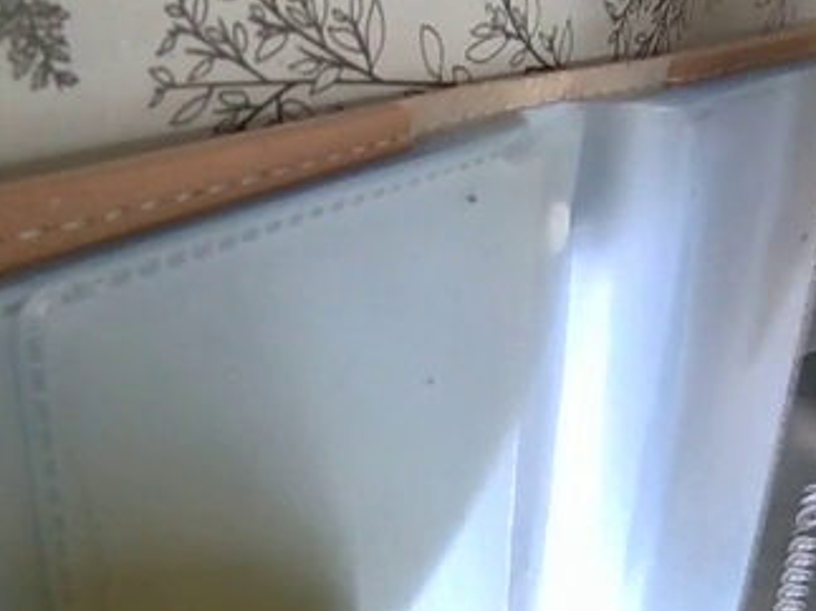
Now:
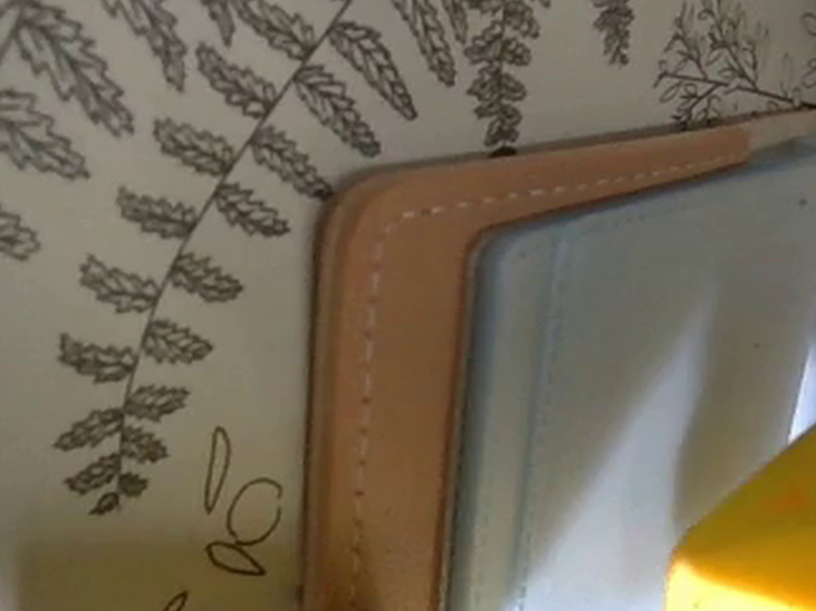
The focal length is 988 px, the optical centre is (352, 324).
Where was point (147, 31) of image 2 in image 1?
out of view
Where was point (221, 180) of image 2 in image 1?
out of view
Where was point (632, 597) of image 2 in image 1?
out of view
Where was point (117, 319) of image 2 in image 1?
out of view
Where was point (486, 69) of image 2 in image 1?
out of view
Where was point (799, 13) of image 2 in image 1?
out of view
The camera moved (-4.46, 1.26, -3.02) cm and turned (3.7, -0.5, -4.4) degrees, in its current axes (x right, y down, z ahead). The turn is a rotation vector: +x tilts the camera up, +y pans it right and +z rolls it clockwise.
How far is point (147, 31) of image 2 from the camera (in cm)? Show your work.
Same point in image 1: out of view, so can't triangulate
Depth ≈ 6.2 cm
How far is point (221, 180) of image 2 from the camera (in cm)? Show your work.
Same point in image 1: out of view, so can't triangulate
Depth ≈ 6.9 cm
